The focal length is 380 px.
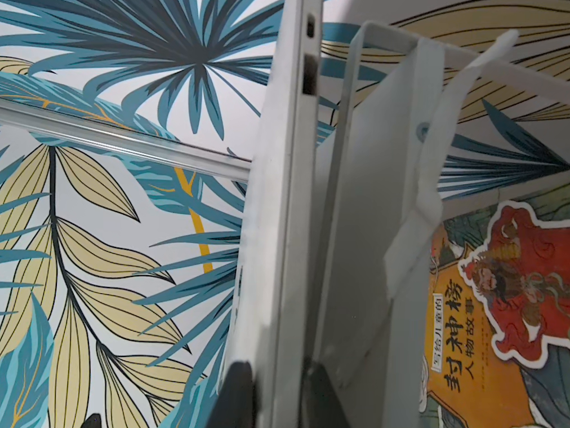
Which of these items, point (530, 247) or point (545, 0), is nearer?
point (545, 0)

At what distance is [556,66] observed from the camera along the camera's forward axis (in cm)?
26.4

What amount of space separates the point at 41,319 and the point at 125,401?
17.2cm

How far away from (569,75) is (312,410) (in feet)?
1.003

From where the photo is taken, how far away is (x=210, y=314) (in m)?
0.647

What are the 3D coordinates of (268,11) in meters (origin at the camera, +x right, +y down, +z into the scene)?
(-0.013, -0.144, 0.272)

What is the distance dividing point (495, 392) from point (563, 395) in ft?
0.166

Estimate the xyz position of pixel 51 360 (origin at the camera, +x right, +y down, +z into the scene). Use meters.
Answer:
(-0.351, 0.201, 0.589)

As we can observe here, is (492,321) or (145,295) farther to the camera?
(145,295)

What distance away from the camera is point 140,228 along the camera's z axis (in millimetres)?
635

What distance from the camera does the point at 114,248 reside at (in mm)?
623

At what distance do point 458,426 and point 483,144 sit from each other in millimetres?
254

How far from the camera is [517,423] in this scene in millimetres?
243

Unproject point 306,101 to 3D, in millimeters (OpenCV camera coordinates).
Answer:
(6, -30, 104)

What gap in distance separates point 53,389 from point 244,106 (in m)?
0.486

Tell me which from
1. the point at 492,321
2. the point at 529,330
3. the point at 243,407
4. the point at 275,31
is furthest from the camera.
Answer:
the point at 275,31

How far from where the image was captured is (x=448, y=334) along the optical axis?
31.9 centimetres

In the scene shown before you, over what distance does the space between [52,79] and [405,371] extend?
536 mm

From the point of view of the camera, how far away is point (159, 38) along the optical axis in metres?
0.339

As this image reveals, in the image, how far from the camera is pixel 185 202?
65.5 centimetres

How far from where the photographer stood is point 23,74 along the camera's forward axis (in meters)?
0.480

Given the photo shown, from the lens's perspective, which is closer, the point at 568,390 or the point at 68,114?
the point at 568,390

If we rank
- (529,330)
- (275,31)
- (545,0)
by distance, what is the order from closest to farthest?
1. (545,0)
2. (529,330)
3. (275,31)
